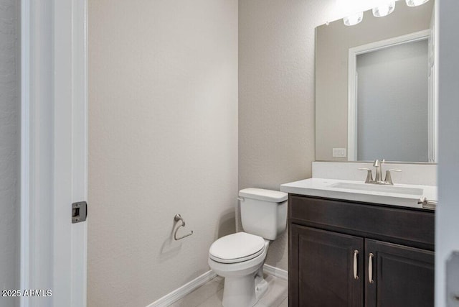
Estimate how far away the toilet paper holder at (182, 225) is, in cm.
180.5
